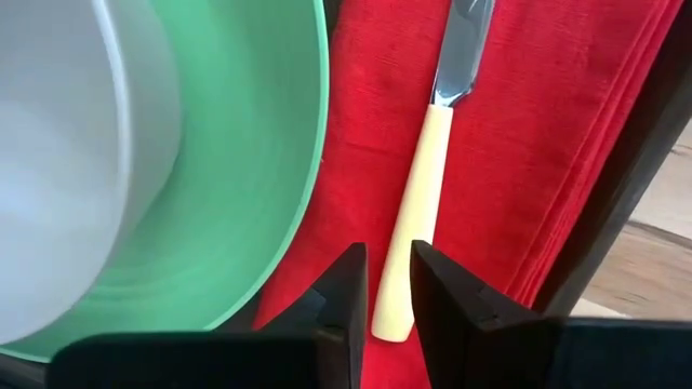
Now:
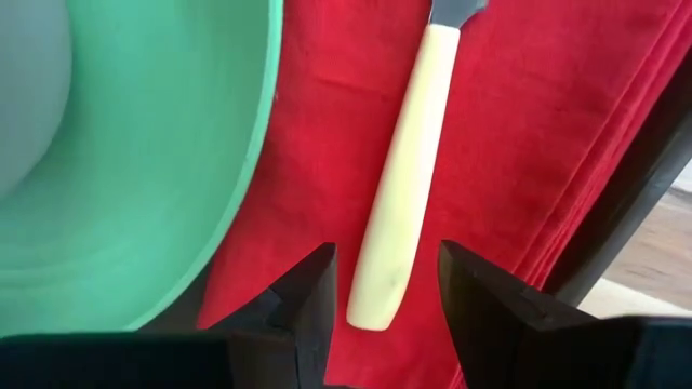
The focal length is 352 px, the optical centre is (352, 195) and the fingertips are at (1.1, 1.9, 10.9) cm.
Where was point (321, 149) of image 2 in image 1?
[352, 196]
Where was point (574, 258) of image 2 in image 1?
[557, 281]
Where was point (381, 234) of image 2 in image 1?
[398, 260]
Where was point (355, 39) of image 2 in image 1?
[377, 115]
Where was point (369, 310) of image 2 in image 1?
[390, 324]
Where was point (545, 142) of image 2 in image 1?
[523, 189]
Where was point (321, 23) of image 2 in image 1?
[352, 104]
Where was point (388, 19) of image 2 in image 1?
[401, 101]
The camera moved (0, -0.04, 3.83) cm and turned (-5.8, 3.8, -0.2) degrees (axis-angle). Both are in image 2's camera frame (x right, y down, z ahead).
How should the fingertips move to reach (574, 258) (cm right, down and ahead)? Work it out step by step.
In image 1: (557, 281)
Lens distortion: small
Corrected for the turn = (557, 281) rotated by (5.8, -3.8, 0.2) degrees = (523, 242)
Shift in x = 523 - 574 = -51 px
Pixels from centre = 523 - 352 = 171 px
Depth = (focal length * move right - pixels from centre * move ahead) / shift = (352 * 0 - 171 * 3.83) / (-51) = (0 - 654.93) / (-51) = -654.93 / (-51) = 12.8 cm
Right of the camera = (x - centre x) * depth / focal length = (574 - 352) * 12.8 / 352 = 8.1 cm
Down from the camera = (y - centre y) * depth / focal length = (258 - 195) * 12.8 / 352 = 2.3 cm
Offset = (right, down, depth) - fingertips = (8.1, 2.3, 12.8) - (1.1, 1.9, 10.9) = (7.0, 0.4, 1.9) cm
If I closed now, would that point be between the fingertips? no
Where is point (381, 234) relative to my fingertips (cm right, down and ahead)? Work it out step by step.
In image 1: (398, 260)
Lens distortion: small
Corrected for the turn = (398, 260) rotated by (5.8, -3.8, 0.2) degrees = (374, 224)
Shift in y = 224 - 234 = -10 px
Pixels from centre = 224 - 195 = 29 px
Depth = (focal length * move down - pixels from centre * move ahead) / shift = (352 * (-0.04) - 29 * 3.83) / (-10) = (-14.08 - 111.07) / (-10) = -125.15 / (-10) = 12.5 cm
Right of the camera = (x - centre x) * depth / focal length = (381 - 352) * 12.5 / 352 = 1.0 cm
Down from the camera = (y - centre y) * depth / focal length = (234 - 195) * 12.5 / 352 = 1.4 cm
Offset = (right, down, depth) - fingertips = (1.0, 1.4, 12.5) - (1.1, 1.9, 10.9) = (-0.1, -0.5, 1.6) cm
If I closed now, would that point be between the fingertips? no
